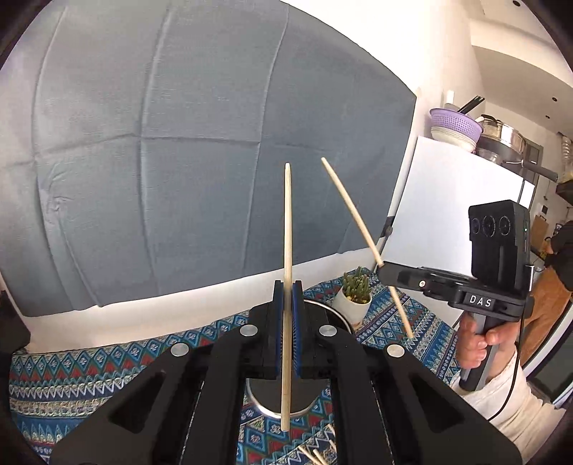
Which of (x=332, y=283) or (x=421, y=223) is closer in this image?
(x=332, y=283)

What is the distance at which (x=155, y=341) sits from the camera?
0.979 feet

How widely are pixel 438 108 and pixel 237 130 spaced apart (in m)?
0.740

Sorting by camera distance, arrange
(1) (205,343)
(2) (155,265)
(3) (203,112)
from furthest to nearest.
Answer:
(2) (155,265) → (1) (205,343) → (3) (203,112)

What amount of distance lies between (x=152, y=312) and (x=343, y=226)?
1.844 ft

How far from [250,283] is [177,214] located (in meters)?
0.256

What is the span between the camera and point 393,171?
0.687 metres

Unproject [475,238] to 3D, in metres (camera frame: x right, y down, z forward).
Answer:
(0.213, 0.005, 0.179)

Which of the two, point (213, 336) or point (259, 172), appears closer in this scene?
point (213, 336)

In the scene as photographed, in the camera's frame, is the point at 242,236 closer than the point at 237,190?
No

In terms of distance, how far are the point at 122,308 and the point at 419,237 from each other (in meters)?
0.965

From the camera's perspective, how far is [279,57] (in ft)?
0.992

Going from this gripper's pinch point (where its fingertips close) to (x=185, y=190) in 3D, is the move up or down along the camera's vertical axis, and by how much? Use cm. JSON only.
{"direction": "up", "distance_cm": 10.4}

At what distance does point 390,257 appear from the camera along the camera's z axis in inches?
34.20

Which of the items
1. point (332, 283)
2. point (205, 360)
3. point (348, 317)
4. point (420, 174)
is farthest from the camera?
point (420, 174)

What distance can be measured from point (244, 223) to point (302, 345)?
378 mm

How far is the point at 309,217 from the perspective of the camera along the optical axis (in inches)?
21.13

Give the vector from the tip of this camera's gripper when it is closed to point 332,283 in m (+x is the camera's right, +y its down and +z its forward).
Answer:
(0.127, 0.099, 0.442)

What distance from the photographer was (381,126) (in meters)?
0.545

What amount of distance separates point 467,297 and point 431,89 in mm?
953

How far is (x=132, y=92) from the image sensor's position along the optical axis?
0.207 m

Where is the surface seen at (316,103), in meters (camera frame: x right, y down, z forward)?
(0.063, -0.267, 0.394)

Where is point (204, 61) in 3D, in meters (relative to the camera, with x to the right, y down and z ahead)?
(-0.124, -0.262, 0.243)

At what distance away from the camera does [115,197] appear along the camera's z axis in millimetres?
261

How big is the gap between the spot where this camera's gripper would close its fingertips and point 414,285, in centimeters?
11.4

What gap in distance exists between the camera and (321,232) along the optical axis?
0.595m

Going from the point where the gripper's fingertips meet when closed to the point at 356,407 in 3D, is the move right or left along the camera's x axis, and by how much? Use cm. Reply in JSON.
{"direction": "right", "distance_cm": 1.9}
